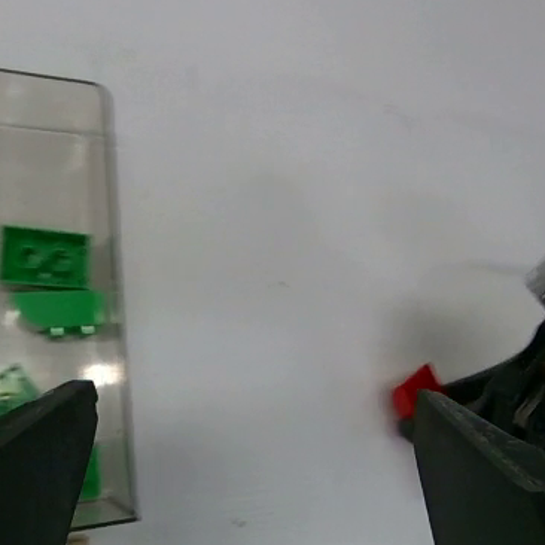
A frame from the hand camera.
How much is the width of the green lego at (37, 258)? about 3.1cm
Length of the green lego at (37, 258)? about 4.6cm
